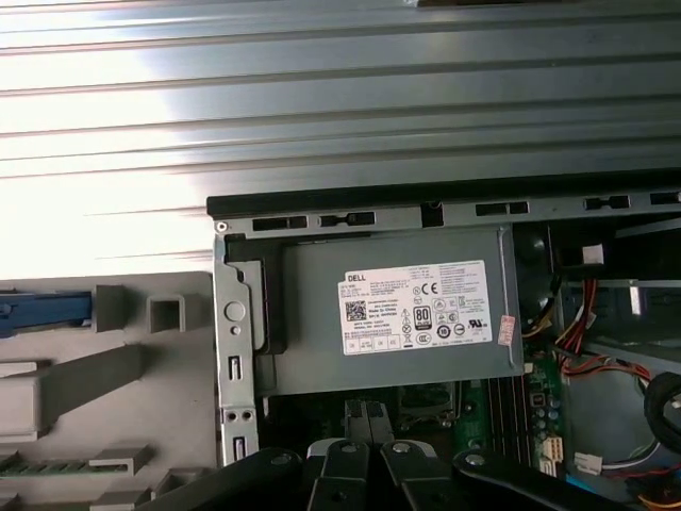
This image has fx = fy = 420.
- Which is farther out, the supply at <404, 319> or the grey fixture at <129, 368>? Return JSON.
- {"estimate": "grey fixture"}
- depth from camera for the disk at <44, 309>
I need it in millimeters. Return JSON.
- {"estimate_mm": 276}
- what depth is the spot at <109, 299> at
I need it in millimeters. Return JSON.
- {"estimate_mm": 343}
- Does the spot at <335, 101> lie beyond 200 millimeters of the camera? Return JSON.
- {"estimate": true}
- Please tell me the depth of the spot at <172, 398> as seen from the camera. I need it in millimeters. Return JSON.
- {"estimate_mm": 362}
